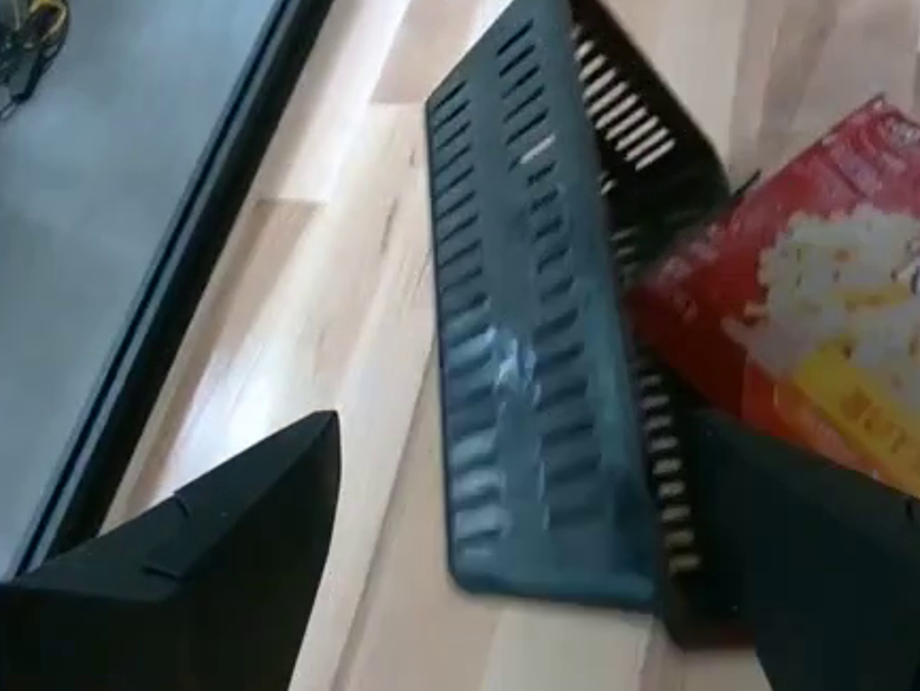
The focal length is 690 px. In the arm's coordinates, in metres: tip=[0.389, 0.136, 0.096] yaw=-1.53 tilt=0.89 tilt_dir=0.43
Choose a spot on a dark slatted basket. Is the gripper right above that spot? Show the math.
Dark slatted basket: at (544, 385)
Spot straight below the gripper: (546, 455)
Error right in the image ~ 0.001 m
Error up in the image ~ 0.013 m
Image right, in the arm's axes = (cos(yaw), sin(yaw)) = (cos(-1.53), sin(-1.53)) = (0.041, -0.999)
Image up, in the arm's axes = (-sin(yaw), cos(yaw)) = (0.999, 0.041)
Move = error right * image right + error up * image up = 0.001 * (0.041, -0.999) + 0.013 * (0.999, 0.041) = (0.013, 0.000) m
Target = tip + move = (0.389, 0.136) + (0.013, 0.000) = (0.402, 0.136) m
Distance to move = sqrt(0.013**2 + 0.000**2) = 0.013 m
Lined up (within 0.02 m)? 0.013 < 0.02, so yes
